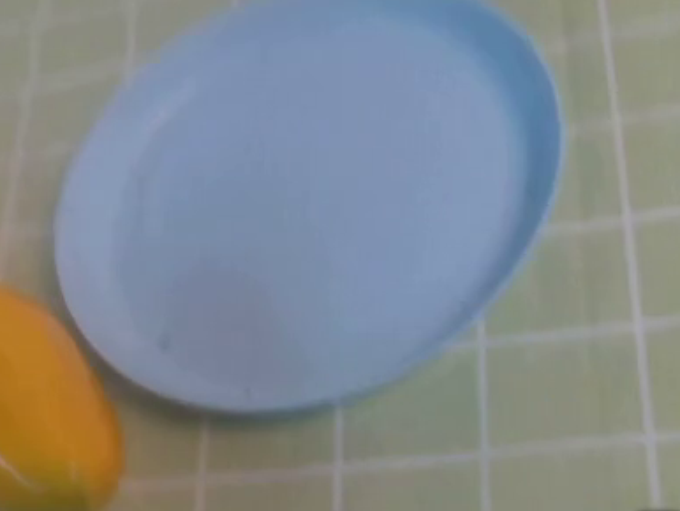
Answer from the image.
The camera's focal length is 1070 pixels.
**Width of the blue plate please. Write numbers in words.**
Nineteen centimetres

